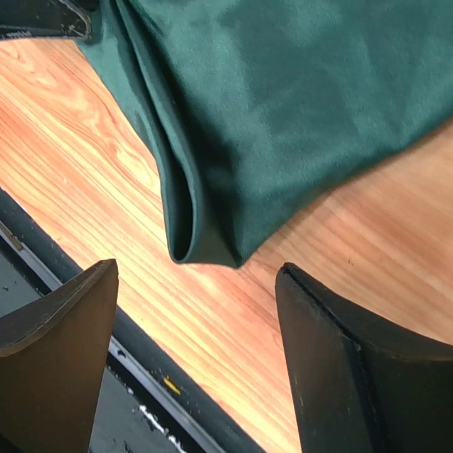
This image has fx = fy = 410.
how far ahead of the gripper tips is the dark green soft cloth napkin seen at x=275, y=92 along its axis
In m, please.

0.066

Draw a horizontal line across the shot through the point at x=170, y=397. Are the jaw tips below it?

no

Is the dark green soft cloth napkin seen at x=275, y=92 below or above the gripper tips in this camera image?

above

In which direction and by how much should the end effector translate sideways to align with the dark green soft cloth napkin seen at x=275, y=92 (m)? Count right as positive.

+0.033

